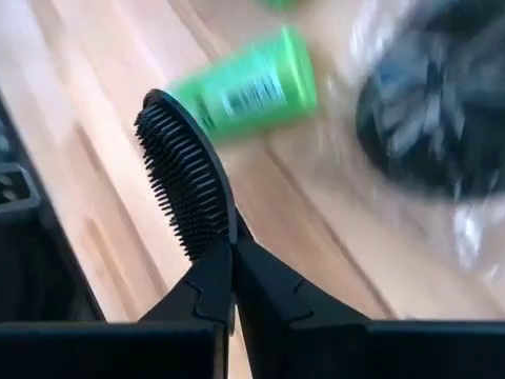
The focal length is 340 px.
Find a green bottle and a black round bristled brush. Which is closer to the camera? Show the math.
Green bottle: pixel (251, 94), depth: about 16.4 cm
Black round bristled brush: pixel (188, 178), depth: about 11.4 cm
Compare the depths: 11.4 < 16.4
Answer: black round bristled brush
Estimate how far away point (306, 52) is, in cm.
16.3
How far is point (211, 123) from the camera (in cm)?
18.0
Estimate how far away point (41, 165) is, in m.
0.359
